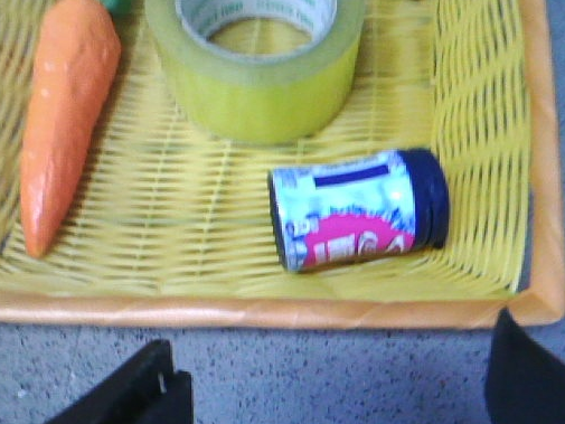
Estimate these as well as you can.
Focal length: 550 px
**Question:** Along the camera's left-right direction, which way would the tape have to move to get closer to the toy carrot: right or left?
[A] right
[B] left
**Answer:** [B]

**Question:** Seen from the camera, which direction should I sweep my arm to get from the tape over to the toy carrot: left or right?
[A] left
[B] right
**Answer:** [A]

